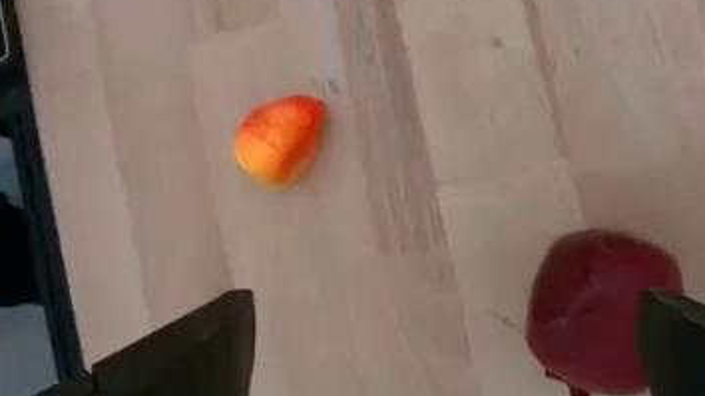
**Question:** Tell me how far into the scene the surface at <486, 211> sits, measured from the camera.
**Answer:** From the viewpoint of this photo, the surface at <486, 211> is 21.9 cm away.

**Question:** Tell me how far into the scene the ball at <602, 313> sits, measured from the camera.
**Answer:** From the viewpoint of this photo, the ball at <602, 313> is 16.5 cm away.

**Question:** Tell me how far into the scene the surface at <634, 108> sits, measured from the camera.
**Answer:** From the viewpoint of this photo, the surface at <634, 108> is 19.8 cm away.

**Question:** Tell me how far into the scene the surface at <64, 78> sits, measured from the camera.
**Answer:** From the viewpoint of this photo, the surface at <64, 78> is 29.9 cm away.

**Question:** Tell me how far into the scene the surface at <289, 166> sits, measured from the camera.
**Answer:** From the viewpoint of this photo, the surface at <289, 166> is 23.2 cm away.

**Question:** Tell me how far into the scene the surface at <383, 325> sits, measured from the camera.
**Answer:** From the viewpoint of this photo, the surface at <383, 325> is 23.8 cm away.

